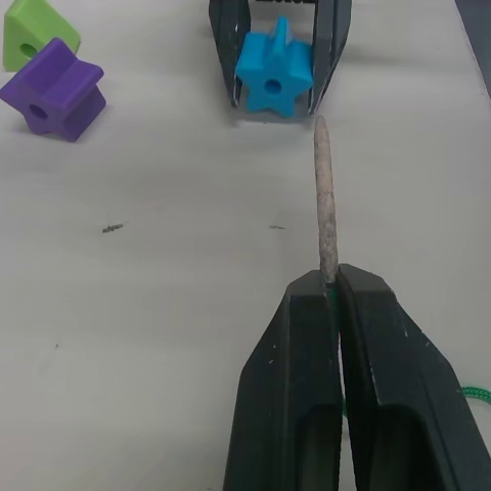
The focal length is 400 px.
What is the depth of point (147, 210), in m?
0.153
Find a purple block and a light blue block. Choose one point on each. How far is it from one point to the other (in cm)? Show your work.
Purple block: at (54, 92), depth ≈ 15.6 cm
Light blue block: at (272, 67), depth ≈ 16.2 cm
Offset in the image plane ≈ 8.6 cm
Depth offset = 16.2 − 15.6 = 0.6 cm
Straight-line distance = √(offset in the image plane² + depth offset²) = √(8.6² + 0.6²) = 8.6 cm
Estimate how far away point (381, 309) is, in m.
0.072
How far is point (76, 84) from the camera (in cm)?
15.9
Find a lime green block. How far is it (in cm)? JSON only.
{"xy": [32, 23], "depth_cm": 18.2}
